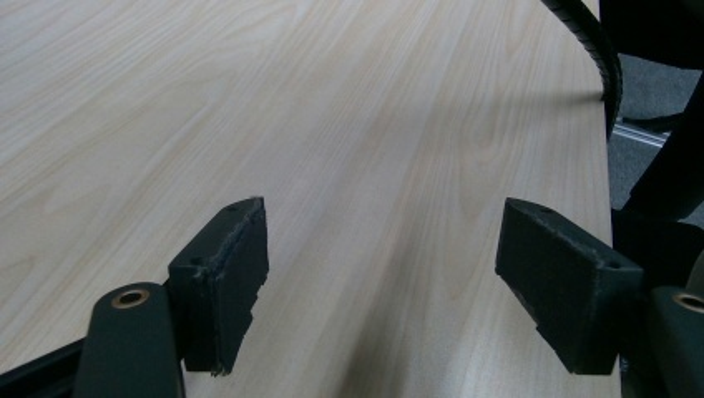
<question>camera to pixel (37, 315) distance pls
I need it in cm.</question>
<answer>13.7cm</answer>
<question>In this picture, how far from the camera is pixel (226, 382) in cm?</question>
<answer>12.9cm</answer>
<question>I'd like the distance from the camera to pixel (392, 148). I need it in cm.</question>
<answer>20.2cm</answer>
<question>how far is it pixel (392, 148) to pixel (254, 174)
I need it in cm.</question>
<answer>7.6cm</answer>
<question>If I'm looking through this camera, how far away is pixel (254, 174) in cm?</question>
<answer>18.4cm</answer>
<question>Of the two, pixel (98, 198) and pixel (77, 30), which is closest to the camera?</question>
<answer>Pixel (98, 198)</answer>
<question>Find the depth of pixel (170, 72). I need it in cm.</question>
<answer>22.6cm</answer>
